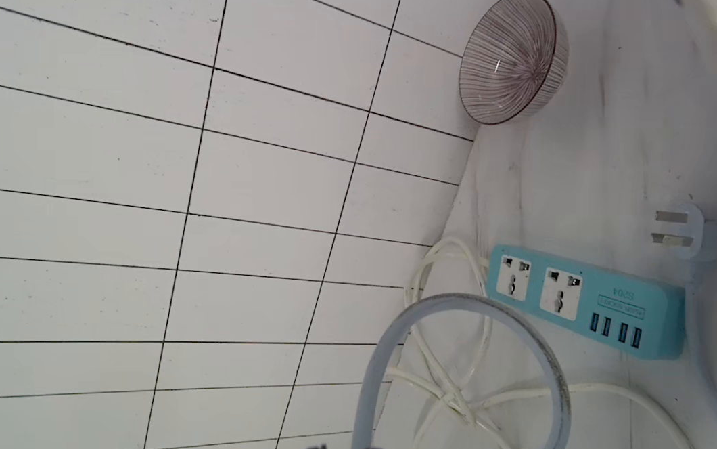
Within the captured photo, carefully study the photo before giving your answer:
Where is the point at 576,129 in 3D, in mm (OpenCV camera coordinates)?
(186, -77, 397)

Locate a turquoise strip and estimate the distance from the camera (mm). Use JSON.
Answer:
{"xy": [588, 311], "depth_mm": 346}

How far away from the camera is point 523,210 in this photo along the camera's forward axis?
43.4 cm

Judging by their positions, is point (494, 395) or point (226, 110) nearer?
point (226, 110)

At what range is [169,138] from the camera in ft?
1.286

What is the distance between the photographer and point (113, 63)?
351mm

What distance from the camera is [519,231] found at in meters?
0.437

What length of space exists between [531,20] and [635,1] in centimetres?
8.1

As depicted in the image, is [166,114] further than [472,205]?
No

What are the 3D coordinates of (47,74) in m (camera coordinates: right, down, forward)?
(-0.238, -0.107, 0.334)

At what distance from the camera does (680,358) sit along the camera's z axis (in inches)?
12.56

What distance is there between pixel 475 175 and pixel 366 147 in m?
0.118

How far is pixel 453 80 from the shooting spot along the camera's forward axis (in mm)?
492

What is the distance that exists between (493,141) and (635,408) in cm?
25.0

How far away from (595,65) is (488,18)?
0.350 ft

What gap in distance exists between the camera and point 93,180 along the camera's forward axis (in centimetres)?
37.8

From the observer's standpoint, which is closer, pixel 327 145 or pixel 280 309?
pixel 327 145

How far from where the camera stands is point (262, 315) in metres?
0.507
